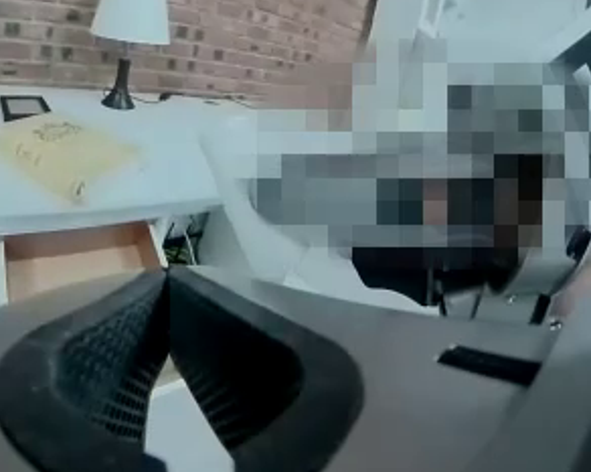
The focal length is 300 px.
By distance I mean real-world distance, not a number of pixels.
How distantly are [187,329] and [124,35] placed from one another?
0.716 meters

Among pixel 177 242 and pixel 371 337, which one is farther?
pixel 177 242

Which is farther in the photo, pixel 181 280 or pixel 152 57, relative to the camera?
pixel 152 57

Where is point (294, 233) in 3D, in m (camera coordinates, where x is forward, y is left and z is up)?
(0.151, 0.000, 0.001)

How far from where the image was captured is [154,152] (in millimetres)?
557

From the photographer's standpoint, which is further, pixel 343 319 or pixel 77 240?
pixel 77 240

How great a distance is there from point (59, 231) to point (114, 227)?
0.113 metres

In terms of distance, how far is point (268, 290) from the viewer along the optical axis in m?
0.099

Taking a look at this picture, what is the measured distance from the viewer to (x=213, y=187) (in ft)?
1.786

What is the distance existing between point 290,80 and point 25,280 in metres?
1.361

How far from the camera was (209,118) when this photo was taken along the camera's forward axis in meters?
0.869

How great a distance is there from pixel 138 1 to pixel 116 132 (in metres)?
0.332

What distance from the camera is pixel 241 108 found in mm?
1111

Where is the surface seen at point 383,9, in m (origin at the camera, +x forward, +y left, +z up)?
(1.478, -0.590, 1.156)

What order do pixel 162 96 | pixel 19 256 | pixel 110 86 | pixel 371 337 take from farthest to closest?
pixel 162 96
pixel 110 86
pixel 19 256
pixel 371 337

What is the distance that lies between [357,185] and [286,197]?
0.032 metres

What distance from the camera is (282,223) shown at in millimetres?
150

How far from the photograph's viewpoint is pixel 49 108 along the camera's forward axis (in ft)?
1.623

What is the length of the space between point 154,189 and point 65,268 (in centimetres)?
27.6

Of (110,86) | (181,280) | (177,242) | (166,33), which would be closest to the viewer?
(181,280)

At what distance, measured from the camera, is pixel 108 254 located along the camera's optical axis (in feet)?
1.933

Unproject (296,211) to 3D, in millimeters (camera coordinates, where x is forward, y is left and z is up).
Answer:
(144, -1, 11)

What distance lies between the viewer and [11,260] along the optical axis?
1.423ft
